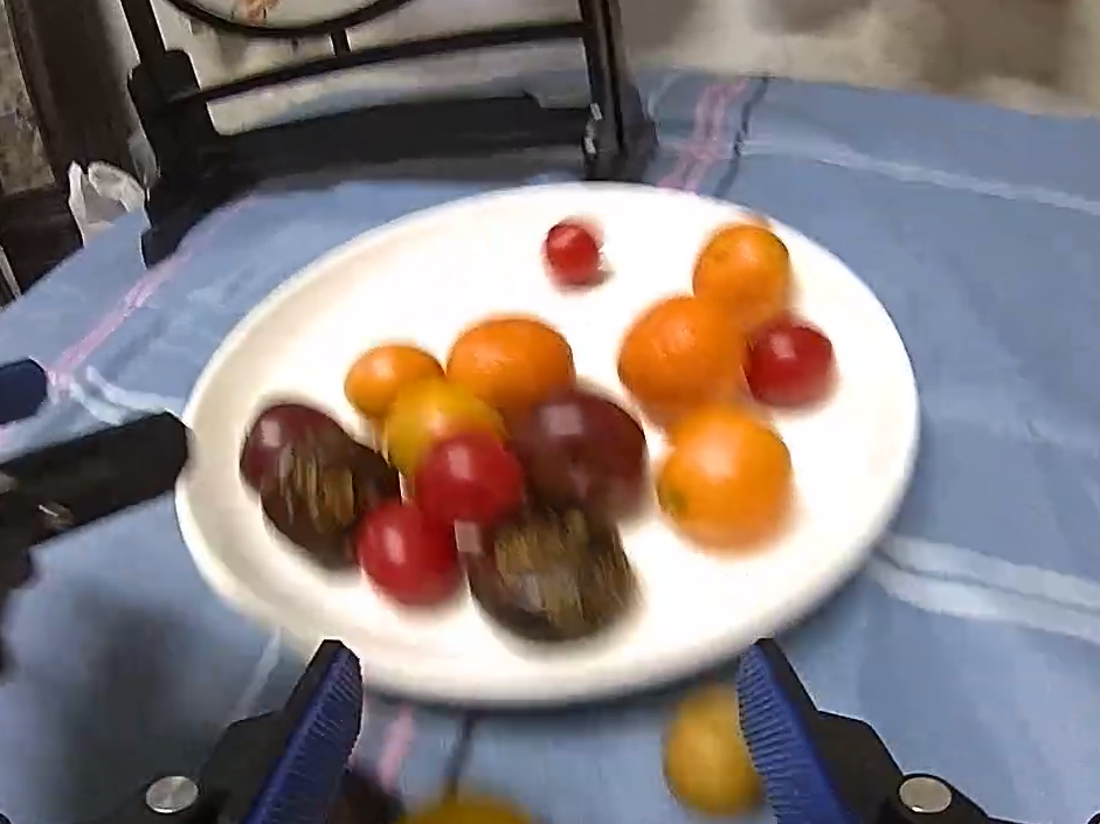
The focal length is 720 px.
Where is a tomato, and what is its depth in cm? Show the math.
Position in the image: (791, 355)
Edge pixels: (789, 317), (789, 406)
Span in the image = 406 − 317 = 89 px
Real span ≈ 3.0 cm
Distance from the camera = focal length × real span ÷ span in the image = 720 × 3.0 ÷ 89 = 24.3 cm
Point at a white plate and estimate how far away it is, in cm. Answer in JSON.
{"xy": [421, 276], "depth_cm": 32.1}
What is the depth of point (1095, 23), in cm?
63.2
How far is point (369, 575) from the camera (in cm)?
19.3
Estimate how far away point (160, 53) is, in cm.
41.4
